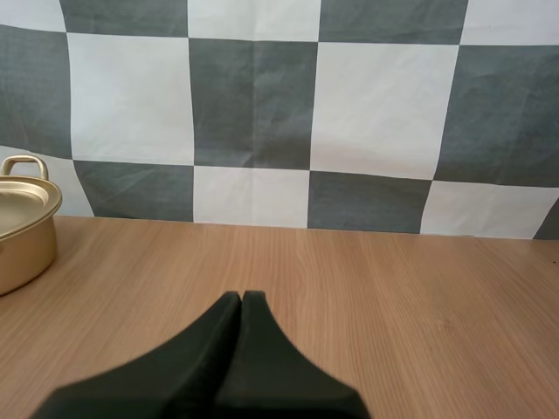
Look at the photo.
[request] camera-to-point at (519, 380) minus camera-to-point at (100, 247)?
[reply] -5.2 inches
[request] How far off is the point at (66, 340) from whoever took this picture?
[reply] 11.1 inches
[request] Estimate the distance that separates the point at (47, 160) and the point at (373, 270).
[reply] 17.7 inches
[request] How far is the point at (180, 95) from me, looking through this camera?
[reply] 16.8 inches
